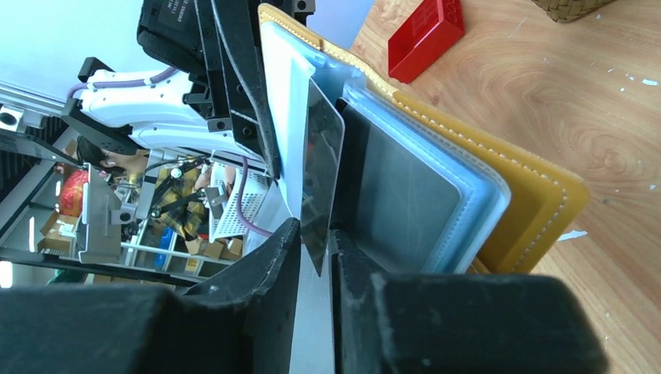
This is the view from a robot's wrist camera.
The distance separating the yellow cover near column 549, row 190 from the fingertips is 0.094 metres.
